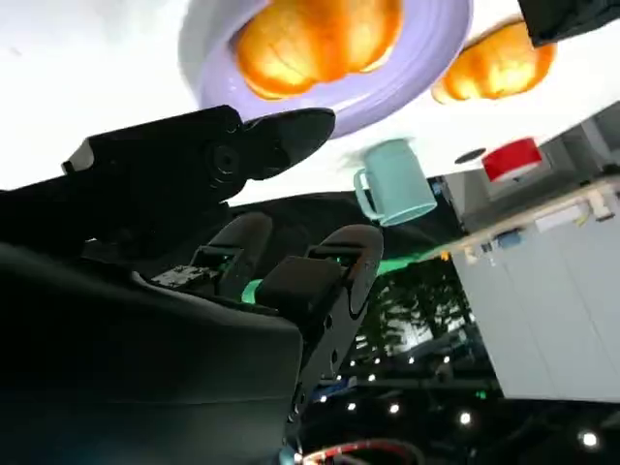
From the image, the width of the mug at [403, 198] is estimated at 3.4 inches.
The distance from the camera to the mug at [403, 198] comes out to 18.2 inches.
